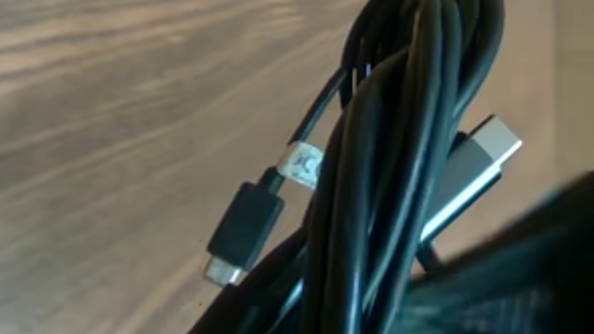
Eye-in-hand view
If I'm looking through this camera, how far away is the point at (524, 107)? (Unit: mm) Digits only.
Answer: 770
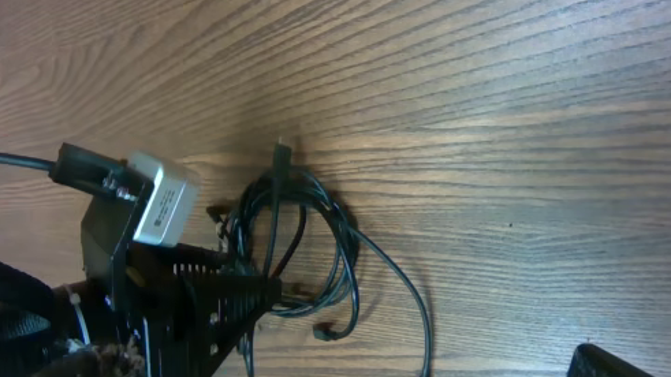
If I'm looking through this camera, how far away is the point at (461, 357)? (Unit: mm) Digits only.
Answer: 309
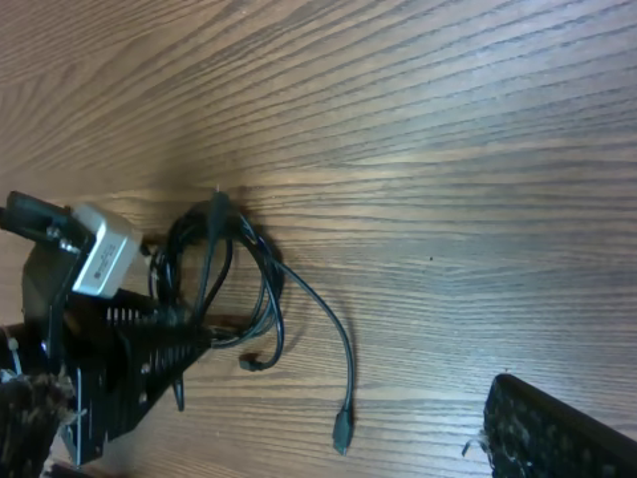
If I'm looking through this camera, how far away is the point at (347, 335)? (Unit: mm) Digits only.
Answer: 323
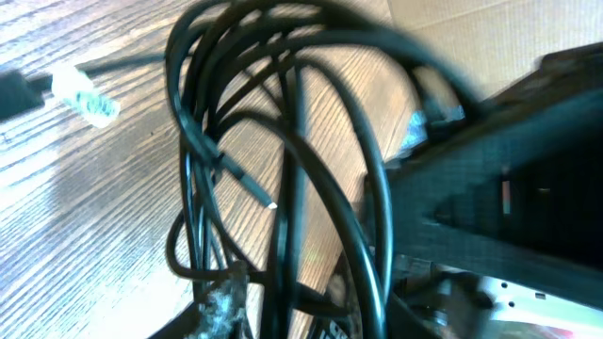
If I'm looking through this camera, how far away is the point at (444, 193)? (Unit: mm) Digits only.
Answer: 75
